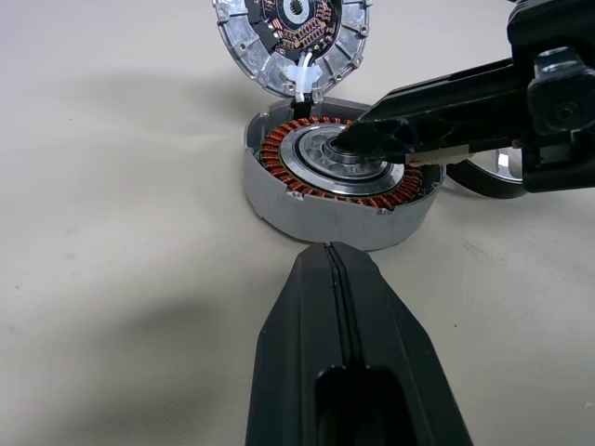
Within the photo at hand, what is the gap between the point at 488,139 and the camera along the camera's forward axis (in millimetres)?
130

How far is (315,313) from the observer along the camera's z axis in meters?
0.07

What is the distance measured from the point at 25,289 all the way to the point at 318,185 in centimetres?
11.6

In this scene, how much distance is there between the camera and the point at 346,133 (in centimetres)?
16.2

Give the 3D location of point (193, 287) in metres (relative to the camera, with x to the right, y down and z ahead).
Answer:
(-0.039, 0.024, 0.138)

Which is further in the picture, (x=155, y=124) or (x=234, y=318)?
(x=155, y=124)

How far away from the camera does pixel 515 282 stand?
15.9 centimetres

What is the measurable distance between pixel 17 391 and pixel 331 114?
179mm

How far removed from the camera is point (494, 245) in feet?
0.57

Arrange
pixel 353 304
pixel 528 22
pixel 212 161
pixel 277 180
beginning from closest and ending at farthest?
1. pixel 353 304
2. pixel 528 22
3. pixel 277 180
4. pixel 212 161

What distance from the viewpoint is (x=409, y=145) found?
145 millimetres

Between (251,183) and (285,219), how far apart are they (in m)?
0.02

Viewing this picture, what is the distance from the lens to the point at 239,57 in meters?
0.18

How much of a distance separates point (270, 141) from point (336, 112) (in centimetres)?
4.9

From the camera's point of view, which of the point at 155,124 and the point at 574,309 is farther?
the point at 155,124

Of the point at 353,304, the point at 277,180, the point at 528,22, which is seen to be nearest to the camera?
the point at 353,304

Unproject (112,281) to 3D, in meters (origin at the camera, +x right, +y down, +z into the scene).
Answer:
(-0.069, 0.021, 0.135)

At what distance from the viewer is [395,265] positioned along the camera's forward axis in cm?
16.0

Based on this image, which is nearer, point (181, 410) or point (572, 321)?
point (181, 410)

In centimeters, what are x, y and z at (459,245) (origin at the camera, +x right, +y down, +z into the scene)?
(7.6, 1.0, 17.2)

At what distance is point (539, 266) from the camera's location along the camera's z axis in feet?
0.55

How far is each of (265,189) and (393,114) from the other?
5.9 cm

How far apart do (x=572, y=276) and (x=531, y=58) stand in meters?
0.11
